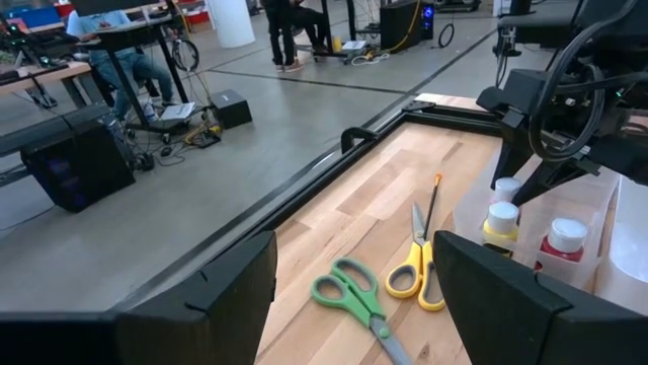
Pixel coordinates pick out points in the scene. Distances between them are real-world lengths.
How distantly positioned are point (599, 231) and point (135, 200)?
2.67 m

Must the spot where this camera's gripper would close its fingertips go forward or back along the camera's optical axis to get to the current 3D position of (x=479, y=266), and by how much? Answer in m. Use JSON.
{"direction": "back", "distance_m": 0.029}

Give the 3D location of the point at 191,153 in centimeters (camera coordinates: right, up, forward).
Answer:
(-122.2, 29.3, 295.7)

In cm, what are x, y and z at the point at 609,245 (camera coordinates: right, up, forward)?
(27.0, -5.7, 31.1)

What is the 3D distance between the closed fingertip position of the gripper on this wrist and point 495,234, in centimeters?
28.8

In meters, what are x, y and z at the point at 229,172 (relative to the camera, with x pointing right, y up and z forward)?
(-0.763, 0.103, 2.560)

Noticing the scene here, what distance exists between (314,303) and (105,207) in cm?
254.4

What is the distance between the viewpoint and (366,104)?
3.31 meters

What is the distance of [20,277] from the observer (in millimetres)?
1855

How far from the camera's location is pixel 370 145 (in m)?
0.69

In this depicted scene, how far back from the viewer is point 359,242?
0.48 m

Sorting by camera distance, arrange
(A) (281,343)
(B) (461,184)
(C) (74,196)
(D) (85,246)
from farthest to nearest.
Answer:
(C) (74,196) > (D) (85,246) > (B) (461,184) > (A) (281,343)

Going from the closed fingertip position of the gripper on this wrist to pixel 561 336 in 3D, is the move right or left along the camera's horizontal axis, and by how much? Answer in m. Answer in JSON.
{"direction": "right", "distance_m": 0.031}

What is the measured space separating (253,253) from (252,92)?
4388 millimetres

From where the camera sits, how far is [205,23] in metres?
6.64

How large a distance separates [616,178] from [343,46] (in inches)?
196.43

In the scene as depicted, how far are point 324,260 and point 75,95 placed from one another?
3.29 metres

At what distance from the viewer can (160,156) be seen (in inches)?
118.79

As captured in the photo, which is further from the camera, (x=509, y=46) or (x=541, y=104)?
(x=509, y=46)

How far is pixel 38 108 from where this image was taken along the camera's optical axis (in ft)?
12.09

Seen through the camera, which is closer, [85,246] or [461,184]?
[461,184]

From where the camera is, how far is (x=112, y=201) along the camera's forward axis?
245.0 centimetres

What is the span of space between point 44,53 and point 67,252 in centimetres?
158.2

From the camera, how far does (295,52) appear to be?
4722 millimetres

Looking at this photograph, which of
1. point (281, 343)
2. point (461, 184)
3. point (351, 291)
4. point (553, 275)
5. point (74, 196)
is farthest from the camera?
point (74, 196)

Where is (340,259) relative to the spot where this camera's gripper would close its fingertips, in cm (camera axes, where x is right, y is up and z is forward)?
(0.8, -7.9, 33.2)

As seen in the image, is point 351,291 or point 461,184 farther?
point 461,184
